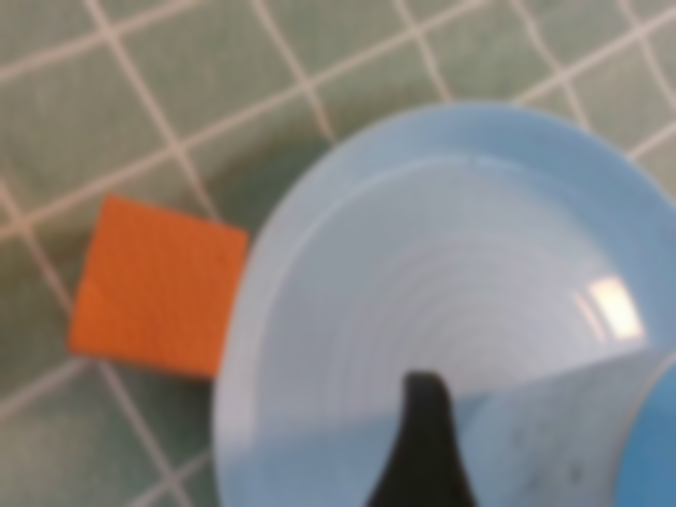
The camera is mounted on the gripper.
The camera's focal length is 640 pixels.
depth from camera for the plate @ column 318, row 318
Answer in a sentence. The distance from the camera to the plate @ column 318, row 318 is 199mm.
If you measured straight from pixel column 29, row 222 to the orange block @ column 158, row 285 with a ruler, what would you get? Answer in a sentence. The orange block @ column 158, row 285 lies at a distance from pixel column 29, row 222 of about 53mm.
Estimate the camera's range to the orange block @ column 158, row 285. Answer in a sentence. The orange block @ column 158, row 285 sits 155mm from the camera.
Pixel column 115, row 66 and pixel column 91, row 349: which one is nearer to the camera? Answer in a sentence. Between pixel column 115, row 66 and pixel column 91, row 349, the lens is nearest to pixel column 91, row 349.
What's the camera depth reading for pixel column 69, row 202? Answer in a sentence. The camera is separated from pixel column 69, row 202 by 185mm.
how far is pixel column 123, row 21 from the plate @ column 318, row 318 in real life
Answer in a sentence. In the real scene, the plate @ column 318, row 318 and pixel column 123, row 21 are separated by 112mm, point to point.
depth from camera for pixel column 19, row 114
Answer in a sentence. The photo places pixel column 19, row 114 at a depth of 186mm.
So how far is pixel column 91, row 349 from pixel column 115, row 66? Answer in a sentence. Going straight from pixel column 91, row 349 to pixel column 115, row 66 covers 97mm.
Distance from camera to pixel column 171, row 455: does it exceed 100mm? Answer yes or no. yes
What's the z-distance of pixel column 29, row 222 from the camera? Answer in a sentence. The distance between the lens and pixel column 29, row 222 is 180mm.
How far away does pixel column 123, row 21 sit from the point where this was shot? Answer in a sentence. The camera sees pixel column 123, row 21 at a depth of 204mm.
